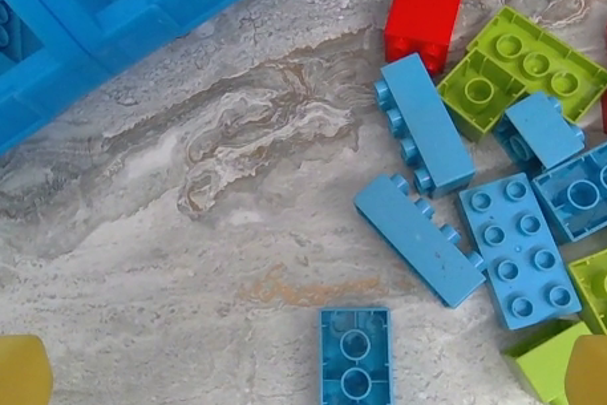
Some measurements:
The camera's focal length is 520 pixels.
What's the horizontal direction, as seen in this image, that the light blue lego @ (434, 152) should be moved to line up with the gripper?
left
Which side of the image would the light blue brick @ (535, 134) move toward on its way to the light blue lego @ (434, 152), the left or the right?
left
